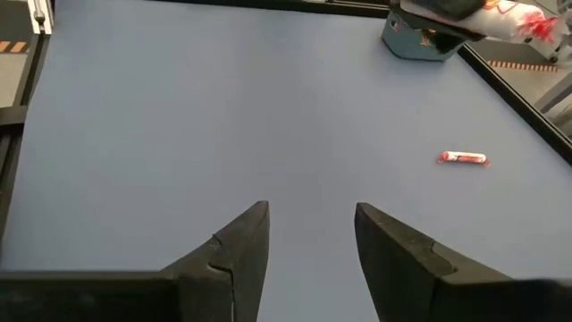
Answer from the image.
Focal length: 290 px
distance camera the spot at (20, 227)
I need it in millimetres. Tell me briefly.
The depth of the spot at (20, 227) is 231 millimetres.
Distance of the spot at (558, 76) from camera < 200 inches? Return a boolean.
True
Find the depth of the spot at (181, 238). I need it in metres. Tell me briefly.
The spot at (181, 238) is at a depth of 0.255 metres.
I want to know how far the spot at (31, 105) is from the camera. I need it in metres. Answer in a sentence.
The distance from the camera to the spot at (31, 105) is 0.302 metres.
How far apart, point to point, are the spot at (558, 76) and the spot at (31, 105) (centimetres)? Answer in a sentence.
The distance of the spot at (558, 76) from the spot at (31, 105) is about 389.4 centimetres.
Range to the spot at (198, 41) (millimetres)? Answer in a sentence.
The distance from the camera to the spot at (198, 41) is 433 millimetres.
